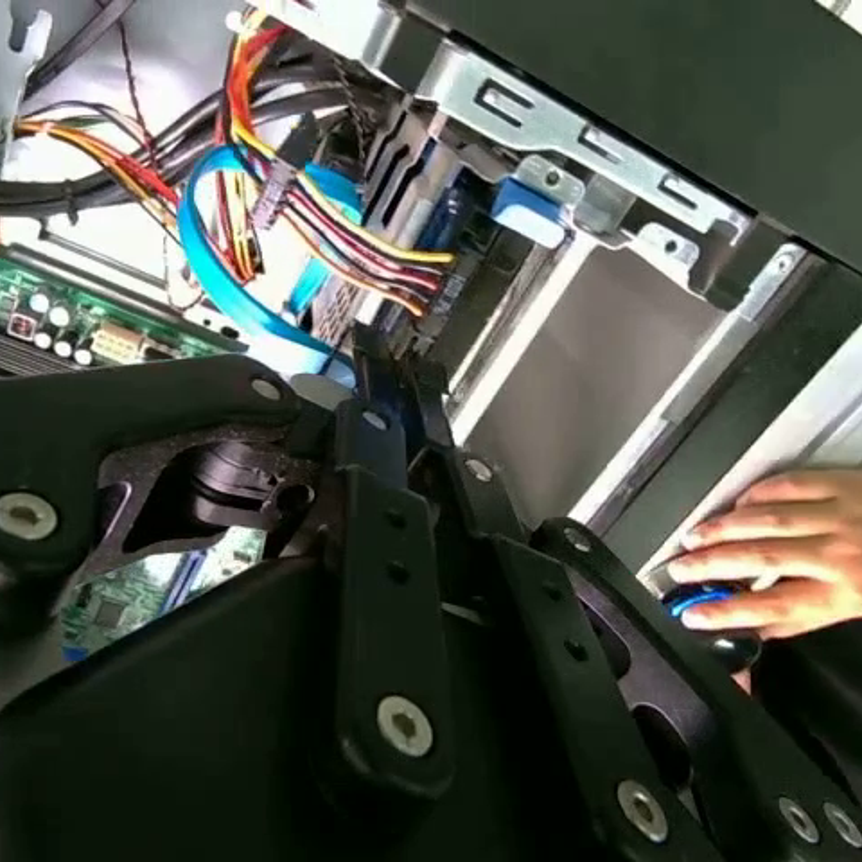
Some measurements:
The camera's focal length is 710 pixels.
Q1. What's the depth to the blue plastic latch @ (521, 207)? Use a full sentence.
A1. From the viewpoint of this photo, the blue plastic latch @ (521, 207) is 16.2 cm away.

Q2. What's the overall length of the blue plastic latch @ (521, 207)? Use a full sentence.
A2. The maximum extent of the blue plastic latch @ (521, 207) is roughly 1.7 cm.

